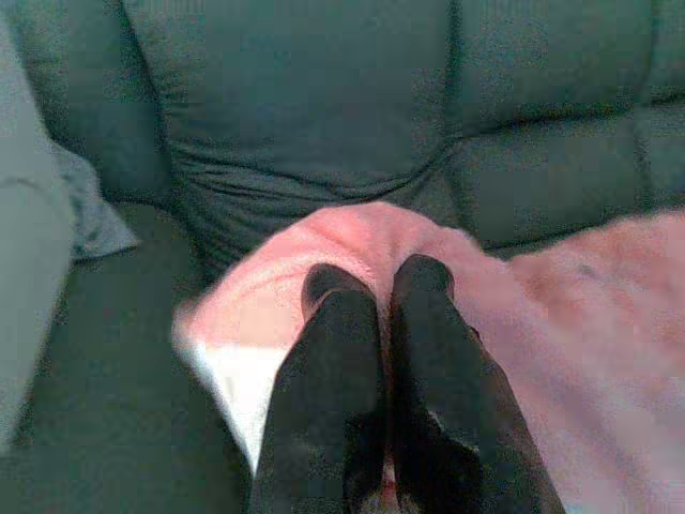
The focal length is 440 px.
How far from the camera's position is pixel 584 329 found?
0.117 meters

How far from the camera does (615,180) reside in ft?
3.086

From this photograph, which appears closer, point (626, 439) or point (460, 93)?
point (626, 439)

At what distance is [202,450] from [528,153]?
79.2 cm

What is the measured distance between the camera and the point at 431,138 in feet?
2.575

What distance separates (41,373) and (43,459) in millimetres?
83

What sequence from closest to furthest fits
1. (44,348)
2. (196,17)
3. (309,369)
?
(309,369) < (44,348) < (196,17)

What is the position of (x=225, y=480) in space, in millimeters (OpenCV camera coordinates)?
(-105, 193, 378)

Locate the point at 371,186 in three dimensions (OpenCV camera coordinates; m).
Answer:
(0.042, -0.118, 0.730)

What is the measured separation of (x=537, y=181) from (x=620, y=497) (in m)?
0.881

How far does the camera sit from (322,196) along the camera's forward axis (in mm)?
695

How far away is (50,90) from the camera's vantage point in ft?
2.014

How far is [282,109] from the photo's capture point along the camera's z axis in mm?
641

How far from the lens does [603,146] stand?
36.57 inches

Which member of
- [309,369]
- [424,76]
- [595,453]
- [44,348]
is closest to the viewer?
[309,369]

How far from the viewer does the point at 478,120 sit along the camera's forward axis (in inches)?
33.05

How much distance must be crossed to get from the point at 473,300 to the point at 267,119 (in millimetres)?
585

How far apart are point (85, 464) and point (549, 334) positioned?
1.107ft

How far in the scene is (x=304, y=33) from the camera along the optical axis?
24.58 inches

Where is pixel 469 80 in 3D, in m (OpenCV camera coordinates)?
(0.225, -0.325, 0.798)

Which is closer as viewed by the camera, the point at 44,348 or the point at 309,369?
the point at 309,369

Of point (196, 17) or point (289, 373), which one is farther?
point (196, 17)

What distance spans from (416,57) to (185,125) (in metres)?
0.383
